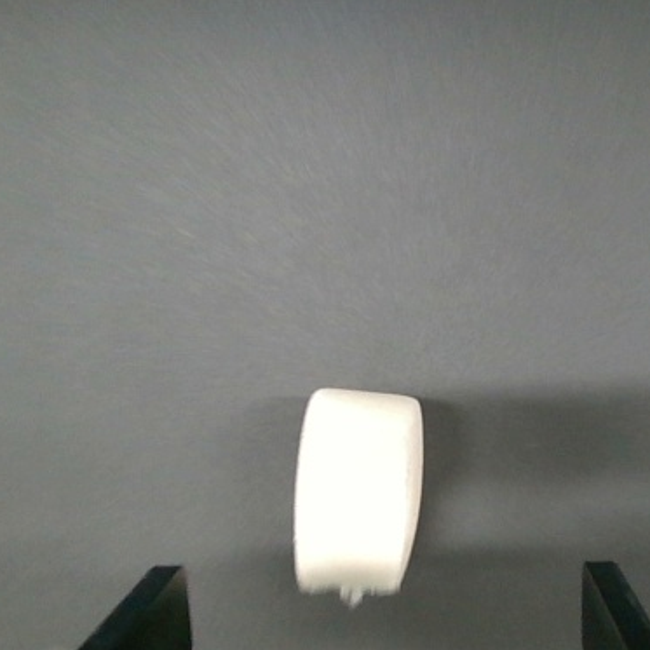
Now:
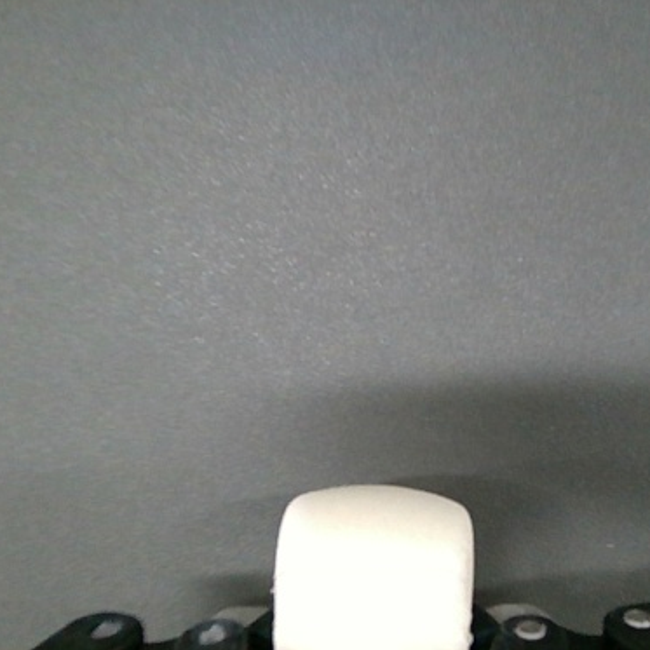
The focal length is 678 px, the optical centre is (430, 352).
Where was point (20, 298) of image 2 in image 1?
[156, 246]
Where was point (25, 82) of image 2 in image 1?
[170, 99]
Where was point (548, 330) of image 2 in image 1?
[508, 297]
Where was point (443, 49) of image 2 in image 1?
[455, 105]
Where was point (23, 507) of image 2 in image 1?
[148, 387]
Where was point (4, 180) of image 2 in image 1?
[151, 164]
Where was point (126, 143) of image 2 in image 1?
[237, 147]
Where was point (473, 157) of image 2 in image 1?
[469, 179]
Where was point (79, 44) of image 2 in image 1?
[210, 76]
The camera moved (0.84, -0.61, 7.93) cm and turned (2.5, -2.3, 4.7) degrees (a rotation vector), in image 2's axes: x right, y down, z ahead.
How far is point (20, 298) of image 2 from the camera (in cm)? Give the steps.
In image 1: (156, 246)
Lens distortion: small
With the camera's turn undone = (156, 246) rotated by (-2.5, 2.3, -4.7) degrees = (182, 299)
Parallax in x = 182 - 20 = 162 px
Pixels from centre = 182 - 430 = -248 px
Depth = (focal length * move right - pixels from centre * move ahead) / parallax = (678 * 0.84 - (-248) * 7.93) / 162 = (569.52 - (-1966.64)) / 162 = 2536.16 / 162 = 15.7 cm
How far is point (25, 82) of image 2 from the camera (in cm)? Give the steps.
In image 1: (170, 99)
Lens distortion: small
With the camera's turn undone = (170, 99) rotated by (-2.5, 2.3, -4.7) degrees = (186, 156)
Parallax in x = 186 - 25 = 161 px
Pixels from centre = 186 - 430 = -244 px
Depth = (focal length * move right - pixels from centre * move ahead) / parallax = (678 * 0.84 - (-244) * 7.93) / 161 = (569.52 - (-1934.92)) / 161 = 2504.44 / 161 = 15.6 cm
